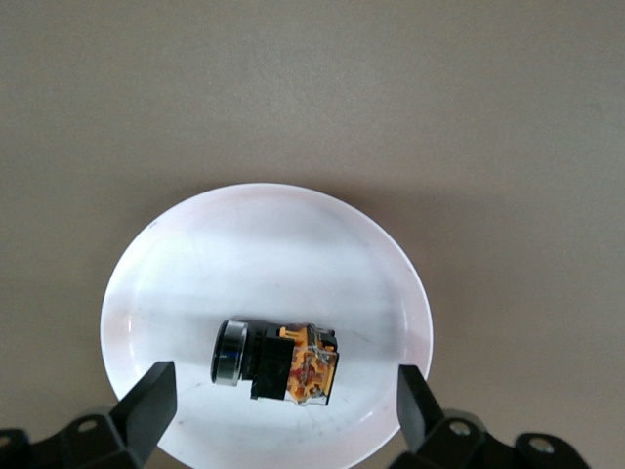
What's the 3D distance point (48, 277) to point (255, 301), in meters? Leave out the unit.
0.123
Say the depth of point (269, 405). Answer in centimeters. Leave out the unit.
24.0
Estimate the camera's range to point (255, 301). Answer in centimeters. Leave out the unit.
22.5
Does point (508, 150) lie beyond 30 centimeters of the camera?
no
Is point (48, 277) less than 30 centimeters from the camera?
yes
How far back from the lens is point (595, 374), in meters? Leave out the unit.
0.238
